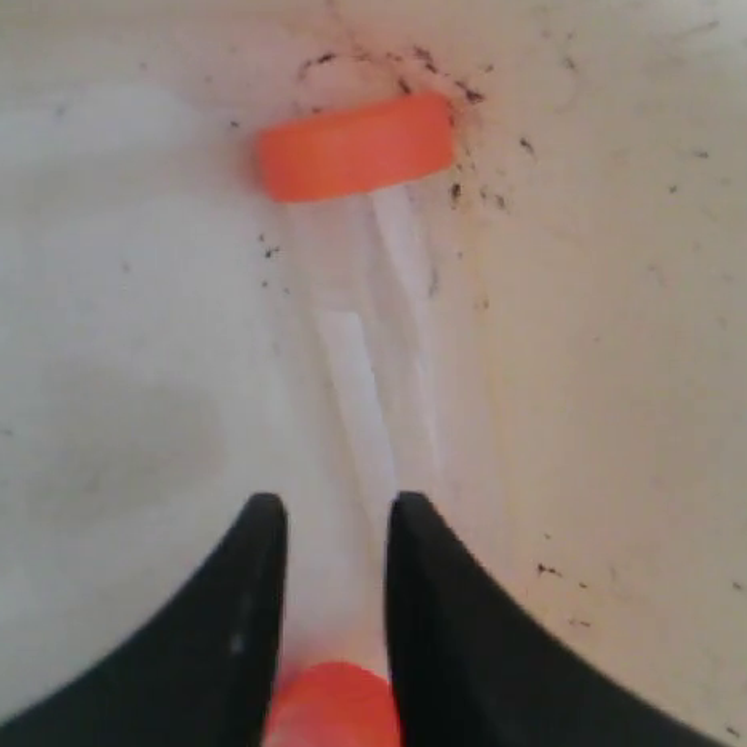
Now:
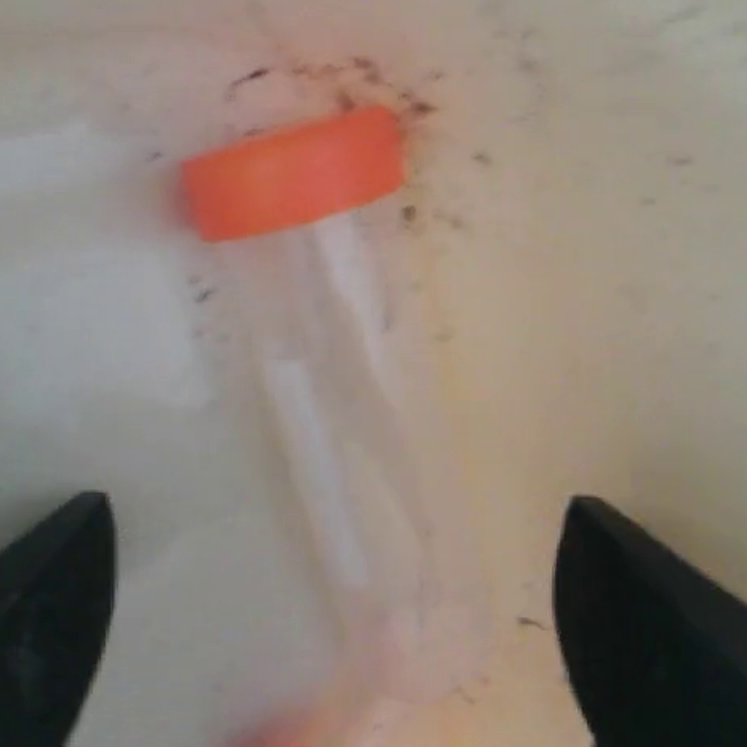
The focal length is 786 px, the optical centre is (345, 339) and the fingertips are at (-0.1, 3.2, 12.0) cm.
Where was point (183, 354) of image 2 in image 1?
[249, 300]
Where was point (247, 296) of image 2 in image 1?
[308, 252]
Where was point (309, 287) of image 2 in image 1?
[363, 249]
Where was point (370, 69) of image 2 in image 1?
[428, 59]
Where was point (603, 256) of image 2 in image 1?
[633, 235]
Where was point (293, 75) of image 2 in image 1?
[359, 61]
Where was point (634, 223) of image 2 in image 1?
[662, 206]
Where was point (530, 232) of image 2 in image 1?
[569, 211]
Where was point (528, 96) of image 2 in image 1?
[568, 91]
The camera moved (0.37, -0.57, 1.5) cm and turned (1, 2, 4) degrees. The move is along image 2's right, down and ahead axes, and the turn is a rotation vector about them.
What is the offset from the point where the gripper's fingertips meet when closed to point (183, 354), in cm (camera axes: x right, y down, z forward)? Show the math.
Same point in image 1: (249, 300)
Lens distortion: small
Corrected for the turn = (249, 300) rotated by (-1, -2, -4) degrees = (219, 321)
Parallax in x = 219 - 183 = 36 px
Pixels from centre = 219 - 345 = -126 px
Depth = (focal length · move right - pixels from centre · move ahead) / parallax = (786 · 0.37 - (-126) · 1.5) / 36 = (290.82 - (-189)) / 36 = 479.82 / 36 = 13.3 cm
Right of the camera = (x - centre x) · depth / focal length = (183 - 345) · 13.3 / 786 = -2.7 cm
Down from the camera = (y - centre y) · depth / focal length = (354 - 339) · 13.3 / 786 = 0.3 cm
Offset = (right, down, depth) - fingertips = (-2.7, 0.3, 13.3) - (-0.1, 3.2, 12.0) = (-2.6, -2.9, 1.3) cm
Between the fingers? no
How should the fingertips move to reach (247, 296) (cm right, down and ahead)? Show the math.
Same point in image 1: (308, 252)
Lens distortion: small
Corrected for the turn = (308, 252) rotated by (-1, -2, -4) degrees = (275, 269)
Parallax in x = 275 - 247 = 28 px
Pixels from centre = 275 - 345 = -70 px
Depth = (focal length · move right - pixels from centre · move ahead) / parallax = (786 · 0.37 - (-70) · 1.5) / 28 = (290.82 - (-105)) / 28 = 395.82 / 28 = 14.1 cm
Right of the camera = (x - centre x) · depth / focal length = (247 - 345) · 14.1 / 786 = -1.8 cm
Down from the camera = (y - centre y) · depth / focal length = (296 - 339) · 14.1 / 786 = -0.8 cm
Offset = (right, down, depth) - fingertips = (-1.8, -0.8, 14.1) - (-0.1, 3.2, 12.0) = (-1.7, -4.0, 2.1) cm
Between the fingers? no
